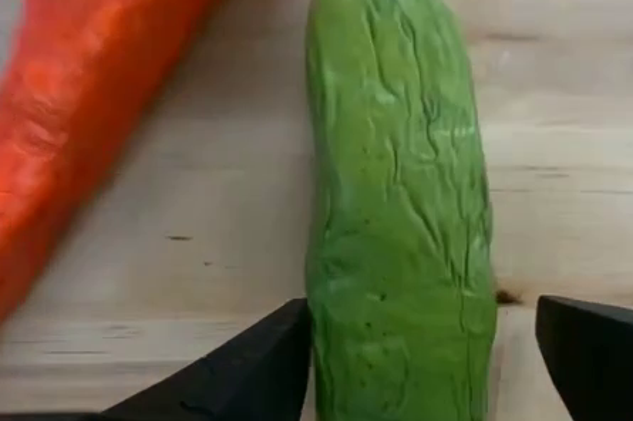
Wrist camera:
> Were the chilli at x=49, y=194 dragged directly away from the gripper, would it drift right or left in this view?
left
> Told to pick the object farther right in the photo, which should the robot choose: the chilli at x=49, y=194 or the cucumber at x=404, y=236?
the cucumber
